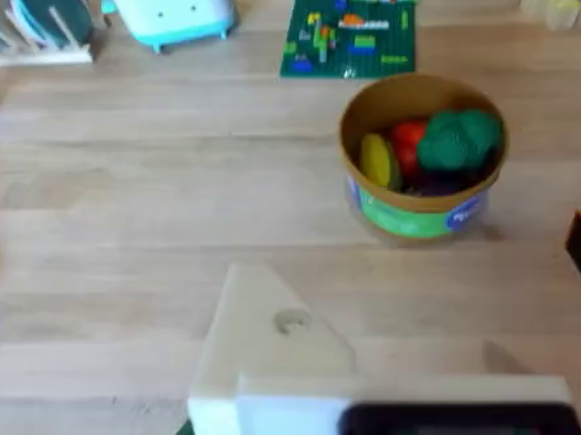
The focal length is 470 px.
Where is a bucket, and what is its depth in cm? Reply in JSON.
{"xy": [421, 162], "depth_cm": 41.0}
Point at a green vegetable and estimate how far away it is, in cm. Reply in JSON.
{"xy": [463, 136], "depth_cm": 38.5}
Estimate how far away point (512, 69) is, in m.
0.574
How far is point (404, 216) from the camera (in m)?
0.398
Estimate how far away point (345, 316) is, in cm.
41.8
